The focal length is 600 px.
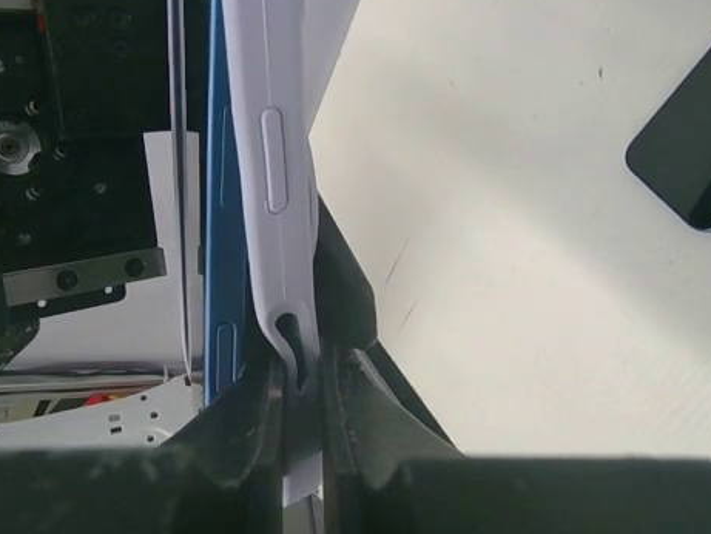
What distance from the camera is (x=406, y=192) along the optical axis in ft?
1.699

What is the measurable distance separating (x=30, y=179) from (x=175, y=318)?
68.5 cm

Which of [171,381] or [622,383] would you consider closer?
[622,383]

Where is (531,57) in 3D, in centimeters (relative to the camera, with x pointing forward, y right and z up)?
(42.0, 12.0, 14.3)

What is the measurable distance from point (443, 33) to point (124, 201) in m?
0.377

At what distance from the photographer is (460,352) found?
0.458m

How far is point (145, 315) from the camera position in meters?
0.794

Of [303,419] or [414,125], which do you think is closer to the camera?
[303,419]

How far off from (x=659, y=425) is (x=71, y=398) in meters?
0.636

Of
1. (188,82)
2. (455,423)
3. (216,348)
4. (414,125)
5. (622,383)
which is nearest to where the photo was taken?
(216,348)

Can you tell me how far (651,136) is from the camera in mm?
346

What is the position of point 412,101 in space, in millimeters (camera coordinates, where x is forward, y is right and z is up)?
(516, 48, 141)

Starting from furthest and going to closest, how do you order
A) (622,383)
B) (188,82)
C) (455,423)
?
(455,423) > (622,383) > (188,82)

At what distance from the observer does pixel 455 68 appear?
1.569 feet

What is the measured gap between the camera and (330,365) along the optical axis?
0.116 meters

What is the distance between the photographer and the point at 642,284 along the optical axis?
0.350m

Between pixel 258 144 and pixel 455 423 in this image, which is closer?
pixel 258 144

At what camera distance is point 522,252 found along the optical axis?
417 mm

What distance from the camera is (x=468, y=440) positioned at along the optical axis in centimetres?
44.8

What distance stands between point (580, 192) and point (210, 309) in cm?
31.5

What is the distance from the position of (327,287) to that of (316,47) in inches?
23.54

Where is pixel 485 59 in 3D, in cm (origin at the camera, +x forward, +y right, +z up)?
(45.4, 9.5, 15.4)

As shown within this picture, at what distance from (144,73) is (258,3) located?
90mm
